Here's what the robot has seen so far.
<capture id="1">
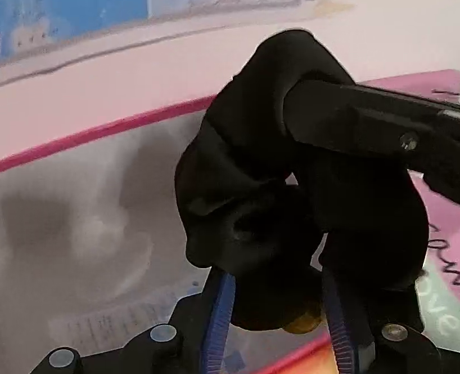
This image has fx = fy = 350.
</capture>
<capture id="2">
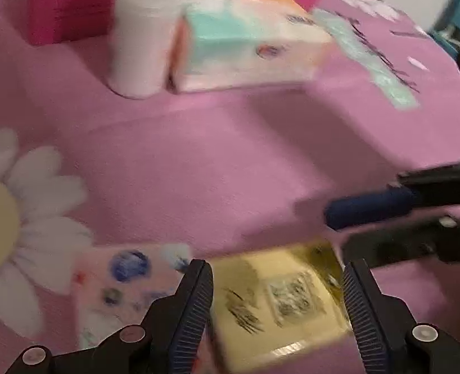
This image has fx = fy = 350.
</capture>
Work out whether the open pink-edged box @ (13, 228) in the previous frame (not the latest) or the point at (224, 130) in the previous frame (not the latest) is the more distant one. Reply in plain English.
Farther: the open pink-edged box @ (13, 228) in the previous frame (not the latest)
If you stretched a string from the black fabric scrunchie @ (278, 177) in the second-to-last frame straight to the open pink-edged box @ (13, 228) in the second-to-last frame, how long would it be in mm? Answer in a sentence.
That's roughly 234 mm.
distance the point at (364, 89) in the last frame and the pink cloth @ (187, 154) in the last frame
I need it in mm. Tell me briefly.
Best guess: 206 mm.
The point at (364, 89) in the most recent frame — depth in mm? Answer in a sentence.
The depth is 317 mm.
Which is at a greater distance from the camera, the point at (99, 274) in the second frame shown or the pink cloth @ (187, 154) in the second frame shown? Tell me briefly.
The pink cloth @ (187, 154) in the second frame shown.
